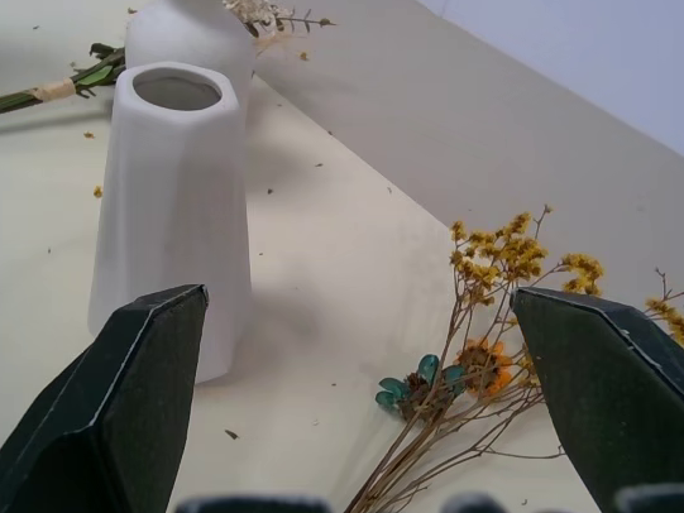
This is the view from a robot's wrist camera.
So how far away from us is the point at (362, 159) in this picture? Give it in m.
approximately 0.441 m
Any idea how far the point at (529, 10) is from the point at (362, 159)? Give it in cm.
approximately 37.6 cm
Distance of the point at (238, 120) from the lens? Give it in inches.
approximately 7.0 in
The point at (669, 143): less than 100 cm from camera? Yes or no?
yes
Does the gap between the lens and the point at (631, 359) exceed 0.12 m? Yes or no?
no
